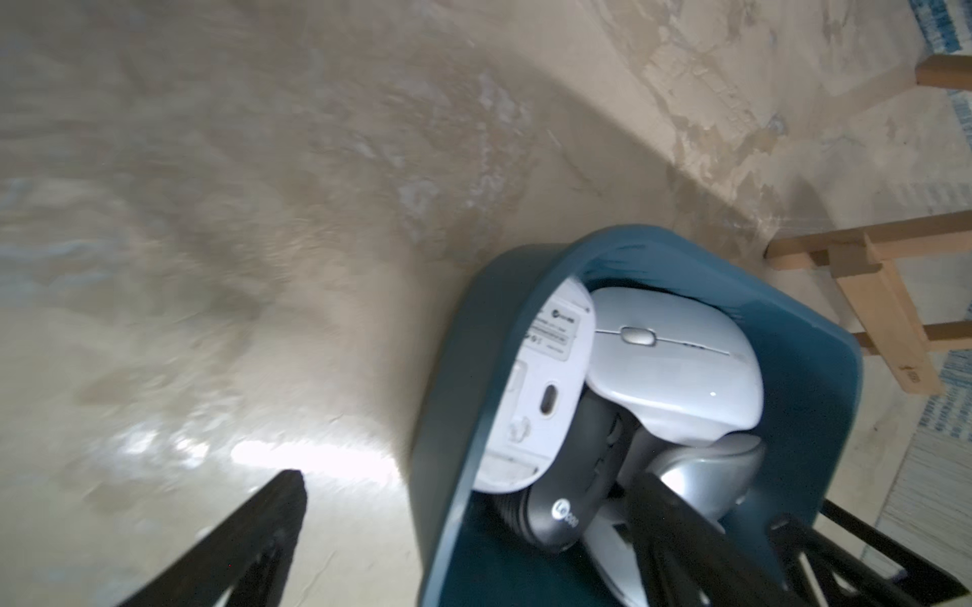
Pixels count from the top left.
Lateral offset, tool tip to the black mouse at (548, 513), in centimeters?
My estimate is 3.4 centimetres to the right.
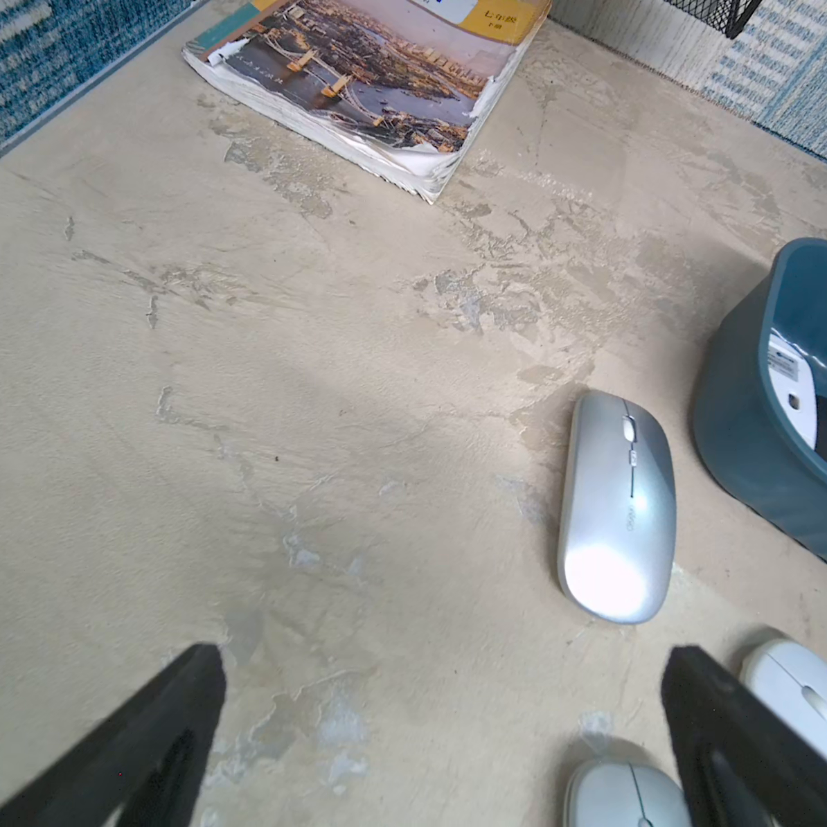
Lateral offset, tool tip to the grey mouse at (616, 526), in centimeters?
My estimate is 7.5 centimetres to the right.
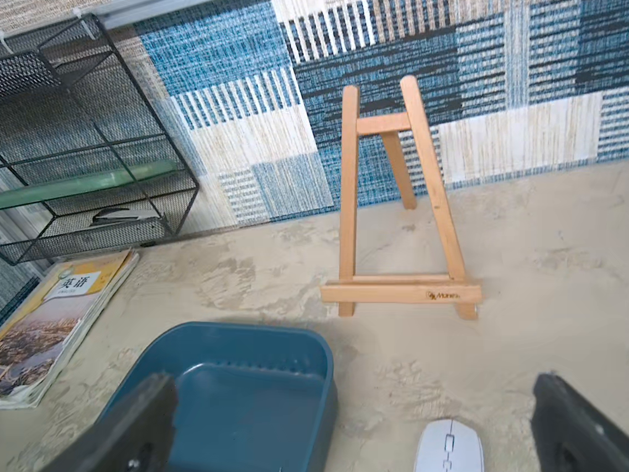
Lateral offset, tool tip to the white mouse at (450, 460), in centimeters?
My estimate is 8.3 centimetres to the right.
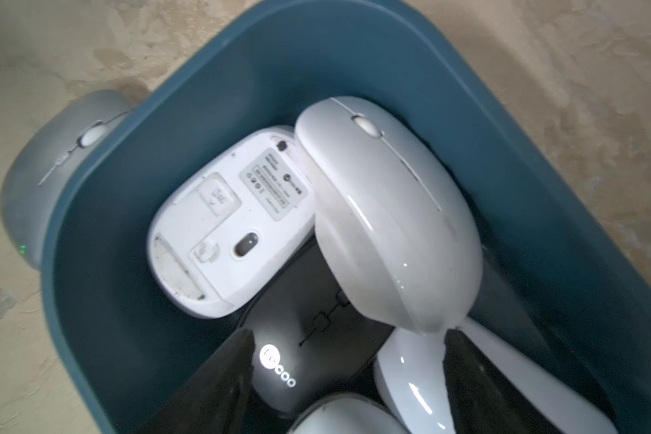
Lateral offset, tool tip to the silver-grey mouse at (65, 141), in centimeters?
My estimate is 15.9 centimetres to the left.
